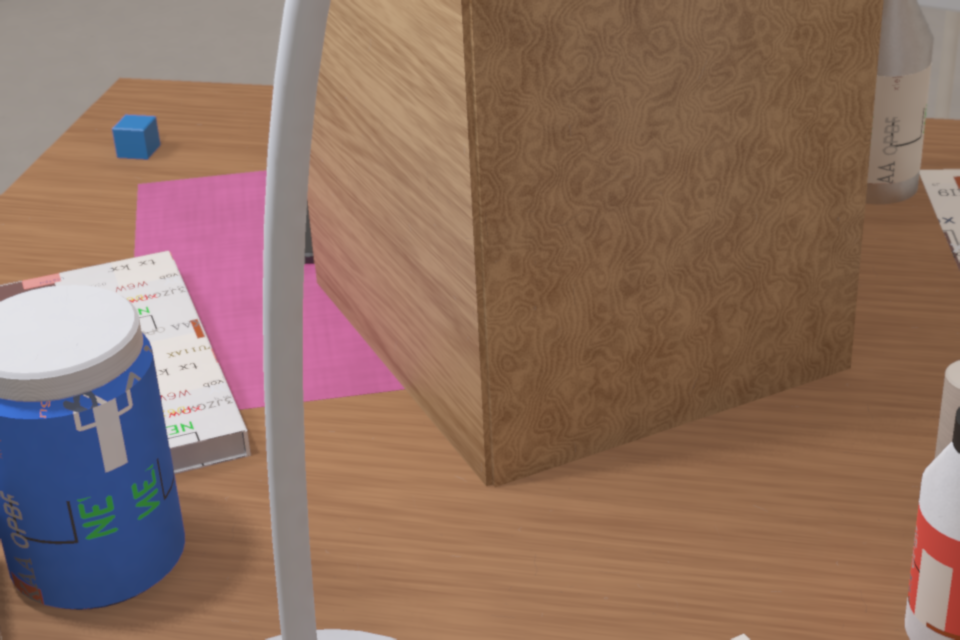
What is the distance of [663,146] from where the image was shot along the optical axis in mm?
773

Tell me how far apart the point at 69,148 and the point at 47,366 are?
0.534m

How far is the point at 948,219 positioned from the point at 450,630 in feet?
1.585

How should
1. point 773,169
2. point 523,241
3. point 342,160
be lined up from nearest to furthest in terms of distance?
point 523,241
point 773,169
point 342,160

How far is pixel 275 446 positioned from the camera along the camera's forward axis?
0.579 metres

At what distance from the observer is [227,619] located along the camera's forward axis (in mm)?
750

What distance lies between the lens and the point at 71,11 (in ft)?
13.522

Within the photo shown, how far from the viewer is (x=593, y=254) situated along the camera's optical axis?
0.785 m

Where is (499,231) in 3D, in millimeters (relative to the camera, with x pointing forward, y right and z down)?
(754, 9, -41)

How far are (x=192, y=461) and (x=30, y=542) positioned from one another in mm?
128

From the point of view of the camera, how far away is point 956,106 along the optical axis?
3410mm

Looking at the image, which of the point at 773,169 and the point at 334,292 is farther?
the point at 334,292

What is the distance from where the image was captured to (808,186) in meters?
0.827

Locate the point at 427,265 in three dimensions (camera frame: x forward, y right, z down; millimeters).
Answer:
(819, -26, -27)

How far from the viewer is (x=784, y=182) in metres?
0.818

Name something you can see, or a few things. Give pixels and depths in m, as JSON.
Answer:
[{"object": "jar", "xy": [83, 451], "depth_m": 0.710}]

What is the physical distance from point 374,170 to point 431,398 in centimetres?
12.4

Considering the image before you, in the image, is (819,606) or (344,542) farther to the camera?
(344,542)
